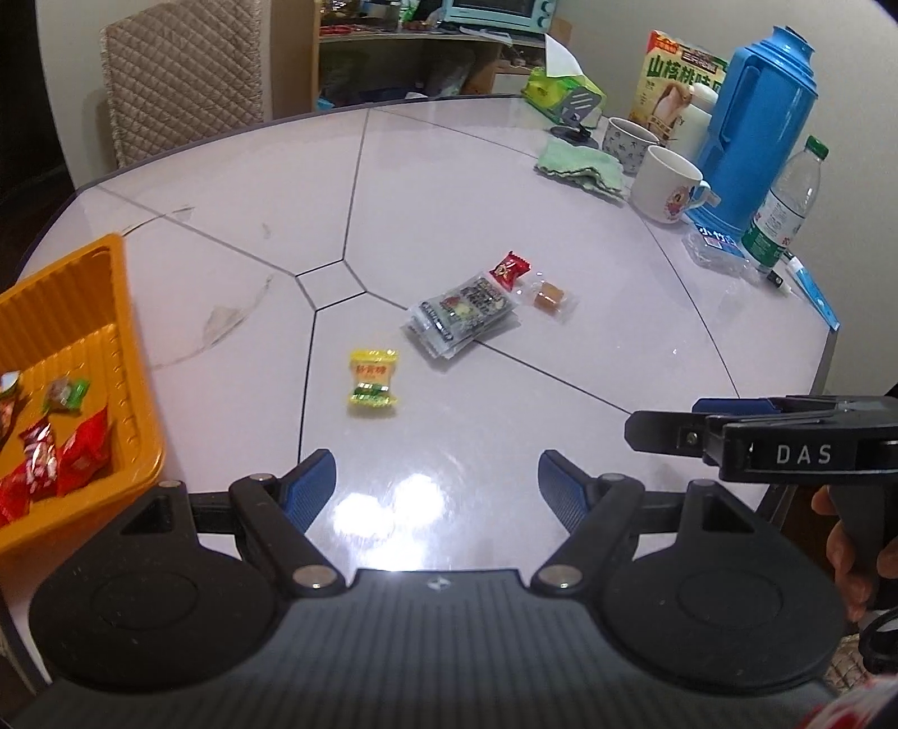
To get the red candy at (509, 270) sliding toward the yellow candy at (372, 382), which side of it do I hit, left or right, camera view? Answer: Right
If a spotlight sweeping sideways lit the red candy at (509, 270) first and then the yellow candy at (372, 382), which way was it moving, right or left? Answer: Left
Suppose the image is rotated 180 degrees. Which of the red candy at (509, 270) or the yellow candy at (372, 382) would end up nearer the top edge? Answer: The yellow candy
